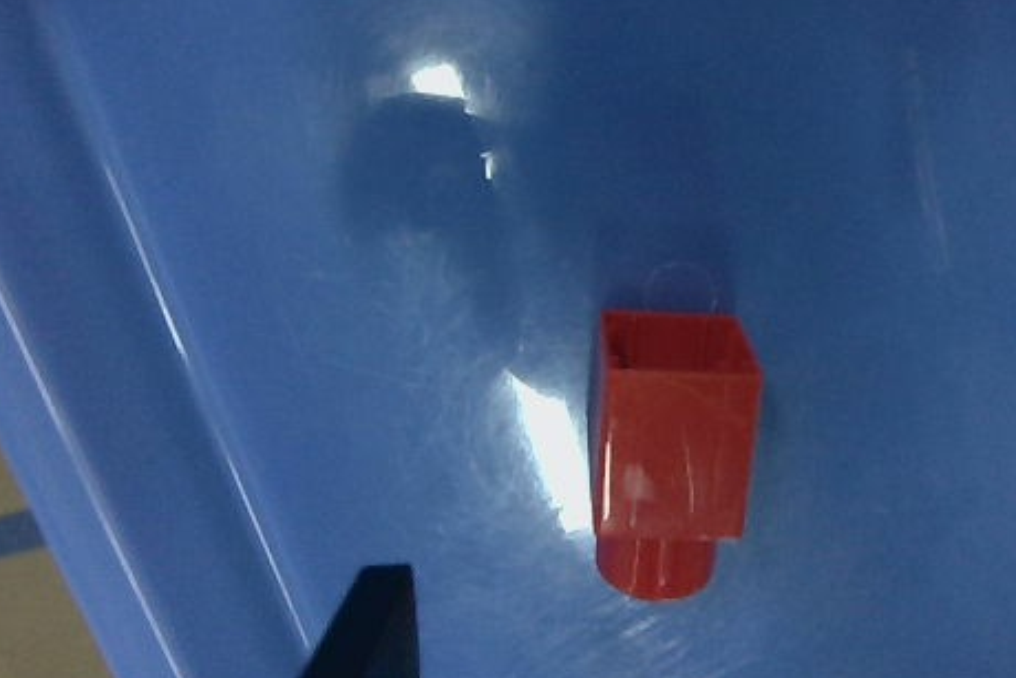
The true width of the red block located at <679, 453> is 3 centimeters.
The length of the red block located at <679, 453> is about 6 centimeters.
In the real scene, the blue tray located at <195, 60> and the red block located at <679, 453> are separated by 12 centimeters, point to point.
